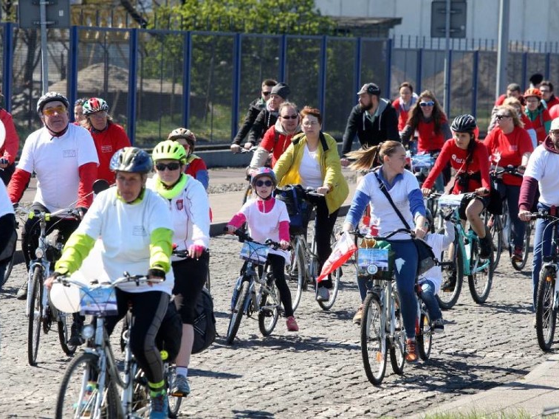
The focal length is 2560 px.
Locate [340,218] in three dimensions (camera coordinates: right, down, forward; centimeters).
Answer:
(85, 13, 3540)

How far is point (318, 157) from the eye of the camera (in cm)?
2278

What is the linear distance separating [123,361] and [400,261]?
79.0 inches

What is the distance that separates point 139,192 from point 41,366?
457 cm

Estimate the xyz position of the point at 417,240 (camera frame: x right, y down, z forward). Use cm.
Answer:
(96, 21, 1775)

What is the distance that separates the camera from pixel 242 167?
4785 cm

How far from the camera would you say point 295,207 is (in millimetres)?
22437

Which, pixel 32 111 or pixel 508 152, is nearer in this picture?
pixel 508 152

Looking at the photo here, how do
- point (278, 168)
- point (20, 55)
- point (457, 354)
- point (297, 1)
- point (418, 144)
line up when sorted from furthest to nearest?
point (297, 1) > point (20, 55) > point (418, 144) > point (278, 168) > point (457, 354)

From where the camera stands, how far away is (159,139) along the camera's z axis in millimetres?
46230

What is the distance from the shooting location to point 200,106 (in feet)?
158

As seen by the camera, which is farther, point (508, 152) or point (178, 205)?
point (508, 152)

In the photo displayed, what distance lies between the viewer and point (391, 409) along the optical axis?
1547 centimetres

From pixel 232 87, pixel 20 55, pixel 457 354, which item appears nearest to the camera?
pixel 457 354

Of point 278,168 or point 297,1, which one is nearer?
point 278,168

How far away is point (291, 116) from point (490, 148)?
4.01m

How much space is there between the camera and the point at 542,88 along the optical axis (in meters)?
41.7

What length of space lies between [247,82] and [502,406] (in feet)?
116

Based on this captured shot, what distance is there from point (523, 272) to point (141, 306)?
14.6 m

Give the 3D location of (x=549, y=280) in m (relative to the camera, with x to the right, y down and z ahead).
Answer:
(2.07, 0.55, 19.54)

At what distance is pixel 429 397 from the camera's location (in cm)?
1617

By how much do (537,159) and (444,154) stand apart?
383cm

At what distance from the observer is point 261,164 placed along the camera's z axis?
2424 cm
